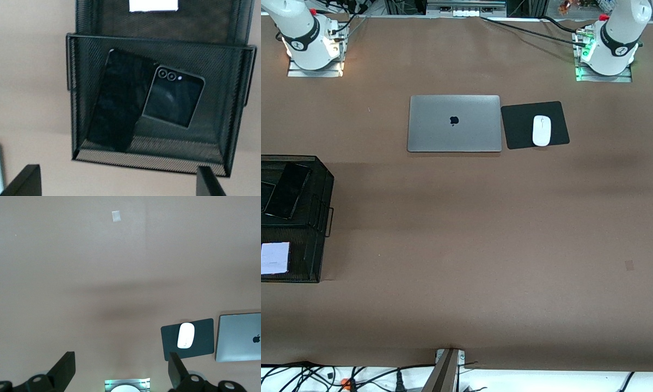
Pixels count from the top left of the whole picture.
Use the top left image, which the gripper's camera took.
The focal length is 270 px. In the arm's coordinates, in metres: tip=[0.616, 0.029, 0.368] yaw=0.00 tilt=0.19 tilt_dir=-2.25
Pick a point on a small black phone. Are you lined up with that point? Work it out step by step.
Small black phone: at (173, 97)
Spot straight below the gripper: (149, 73)
Gap right in the image ≈ 0.035 m
Gap up in the image ≈ -0.034 m
Image right, in the arm's axes = (cos(yaw), sin(yaw)) = (cos(0.00), sin(0.00)) = (1.000, 0.000)
Image up, in the arm's axes = (-sin(yaw), cos(yaw)) = (0.000, 1.000)
Move = gap right * image right + gap up * image up = 0.035 * (1.000, 0.000) + (-0.034) * (0.000, 1.000) = (0.035, -0.034) m
Target = tip + move = (0.616, 0.029) + (0.035, -0.034) = (0.651, -0.005) m
Distance to move = sqrt(0.035^2 + (-0.034)^2) = 0.049 m
Lined up (within 0.02 m)? 0.049 >= 0.02, so no
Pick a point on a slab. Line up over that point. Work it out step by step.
Slab: at (116, 108)
Spot straight below the gripper: (149, 73)
Gap right in the image ≈ -0.051 m
Gap up in the image ≈ -0.055 m
Image right, in the arm's axes = (cos(yaw), sin(yaw)) = (cos(0.00), sin(0.00)) = (1.000, 0.000)
Image up, in the arm's axes = (-sin(yaw), cos(yaw)) = (0.000, 1.000)
Move = gap right * image right + gap up * image up = -0.051 * (1.000, 0.000) + (-0.055) * (0.000, 1.000) = (-0.051, -0.055) m
Target = tip + move = (0.616, 0.029) + (-0.051, -0.055) = (0.565, -0.026) m
Distance to move = sqrt((-0.051)^2 + (-0.055)^2) = 0.075 m
Lined up before the move (within 0.02 m)? 0.075 >= 0.02, so no
